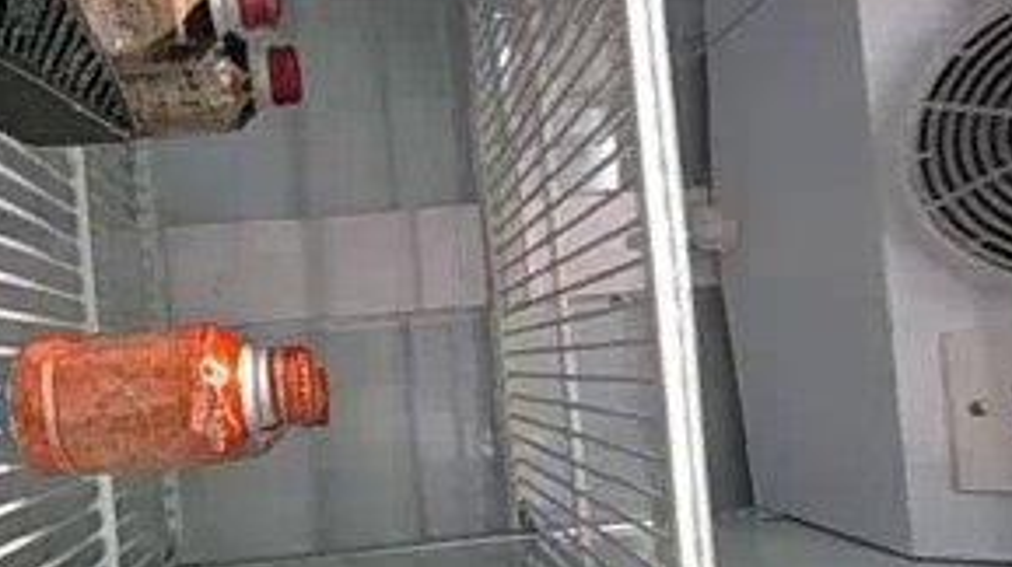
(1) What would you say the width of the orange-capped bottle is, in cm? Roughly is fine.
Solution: 6
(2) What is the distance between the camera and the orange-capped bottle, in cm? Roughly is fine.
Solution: 33
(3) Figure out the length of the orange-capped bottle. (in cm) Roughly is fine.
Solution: 14
